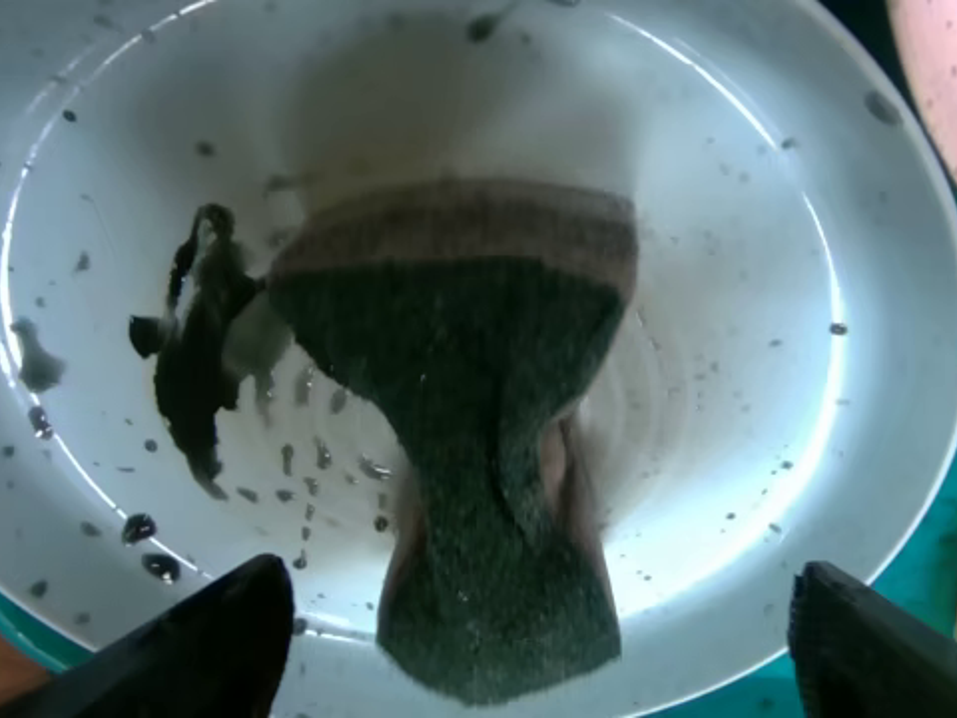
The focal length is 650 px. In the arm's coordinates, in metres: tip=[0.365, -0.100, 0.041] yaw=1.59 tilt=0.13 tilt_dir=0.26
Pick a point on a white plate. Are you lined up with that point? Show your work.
White plate: pixel (772, 411)
Where the gripper would land: (534, 524)
Error right in the picture ≈ 0.049 m
Error up in the picture ≈ -0.001 m
Picture right, in the arm's axes = (cos(yaw), sin(yaw)) = (cos(1.59), sin(1.59)) = (-0.019, 1.000)
Picture up, in the arm's axes = (-sin(yaw), cos(yaw)) = (-1.000, -0.019)
Move = error right × picture right + error up × picture up = 0.049 × (-0.019, 1.000) + (-0.001) × (-1.000, -0.019) = (0.000, 0.049) m
New position = tip + move = (0.365, -0.100) + (0.000, 0.049) = (0.365, -0.051) m
Length of the move = √(0.000² + 0.049²) = 0.049 m
Lined up (within 0.02 m)? 0.049 ≥ 0.02, so no
